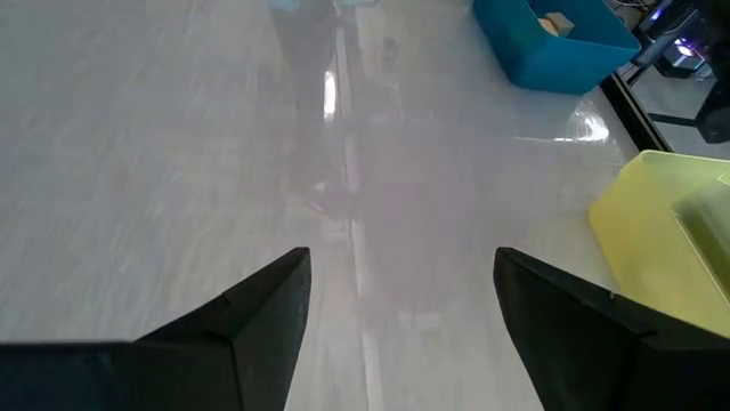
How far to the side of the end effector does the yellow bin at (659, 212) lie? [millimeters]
right: 199 millimeters
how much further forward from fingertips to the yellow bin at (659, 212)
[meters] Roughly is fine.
0.14 meters
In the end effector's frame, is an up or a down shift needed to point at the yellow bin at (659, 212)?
down
